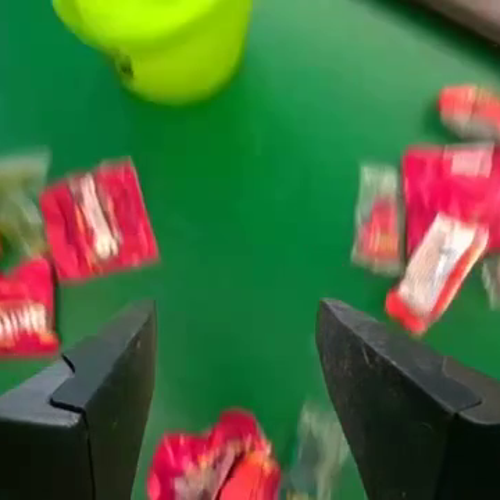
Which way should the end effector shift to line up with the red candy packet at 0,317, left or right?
left
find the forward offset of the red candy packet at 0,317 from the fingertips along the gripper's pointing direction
17.8 centimeters
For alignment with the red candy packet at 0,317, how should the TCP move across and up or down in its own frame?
left by 15.1 centimeters, down by 9.9 centimeters
